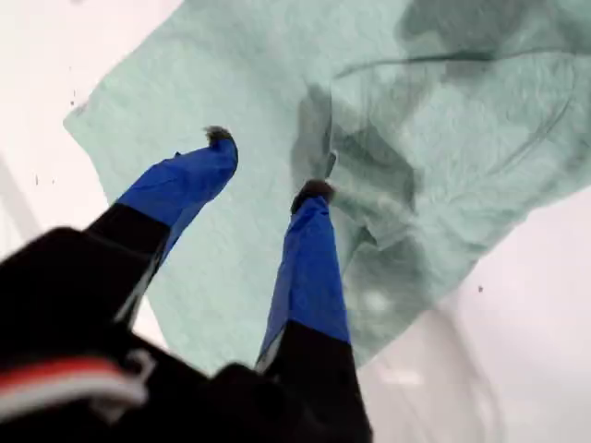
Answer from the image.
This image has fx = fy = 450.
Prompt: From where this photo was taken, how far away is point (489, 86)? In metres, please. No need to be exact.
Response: 0.22 m.

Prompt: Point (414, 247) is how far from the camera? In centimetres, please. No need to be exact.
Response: 24 cm.

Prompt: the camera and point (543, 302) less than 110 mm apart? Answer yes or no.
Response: No.

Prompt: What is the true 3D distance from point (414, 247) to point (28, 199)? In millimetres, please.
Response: 328 mm.

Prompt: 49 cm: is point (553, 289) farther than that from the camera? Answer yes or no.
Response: No.

